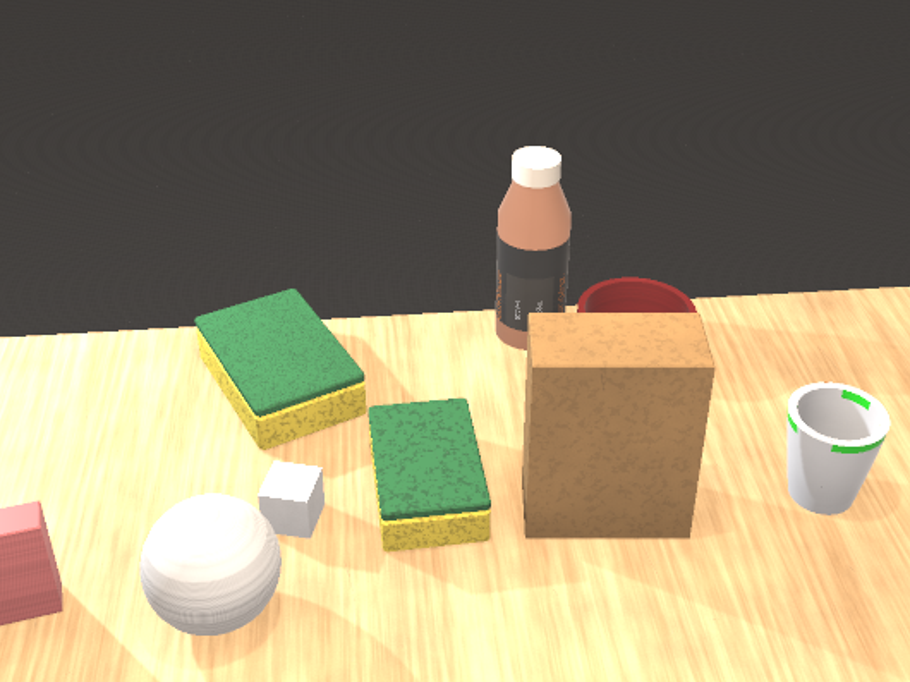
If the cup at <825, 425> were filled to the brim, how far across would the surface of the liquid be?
4.4 centimetres.
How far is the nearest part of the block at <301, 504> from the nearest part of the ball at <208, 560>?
2.3 centimetres.
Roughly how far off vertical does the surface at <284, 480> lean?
90 deg.
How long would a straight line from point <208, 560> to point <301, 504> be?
8.5 centimetres.
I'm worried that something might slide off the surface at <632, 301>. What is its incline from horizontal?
89 deg.
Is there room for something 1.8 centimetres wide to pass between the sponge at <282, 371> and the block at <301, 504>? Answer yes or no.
Yes.
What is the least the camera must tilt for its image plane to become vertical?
36 deg.
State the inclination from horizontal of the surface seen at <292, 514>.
90 deg.
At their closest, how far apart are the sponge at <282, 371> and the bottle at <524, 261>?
10.9 centimetres.
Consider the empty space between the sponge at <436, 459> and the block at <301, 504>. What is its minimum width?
2.8 centimetres.
